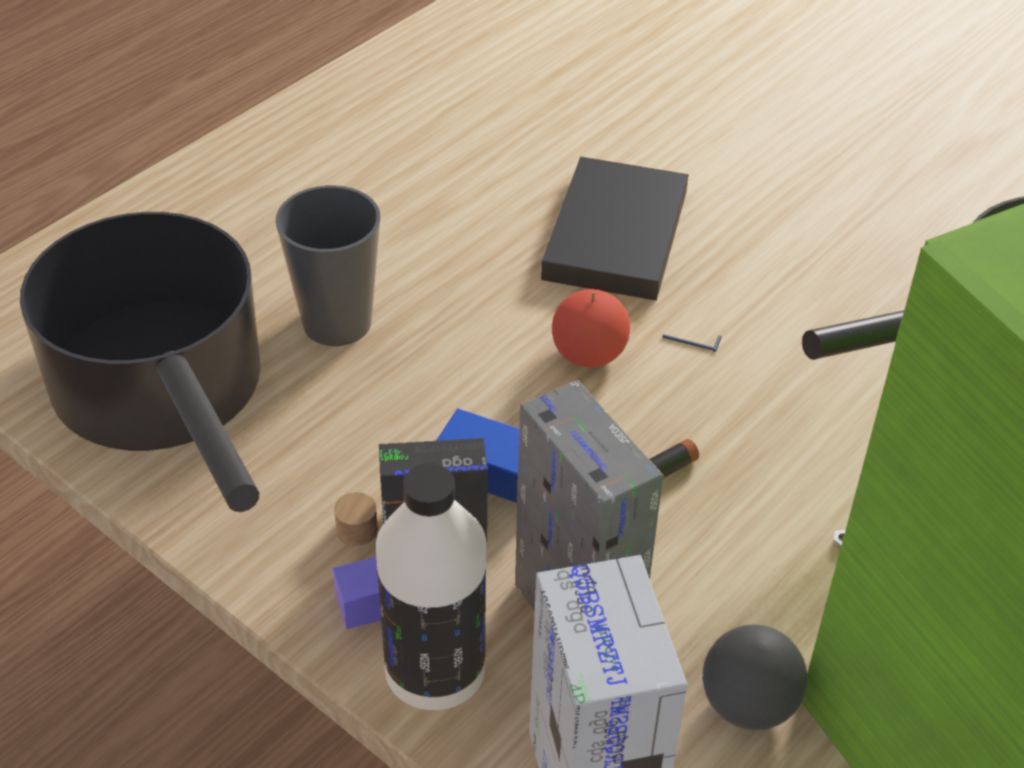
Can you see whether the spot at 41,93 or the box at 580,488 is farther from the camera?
The spot at 41,93.
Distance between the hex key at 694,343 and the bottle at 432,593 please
41.6 cm.
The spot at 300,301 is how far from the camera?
122.0 cm.
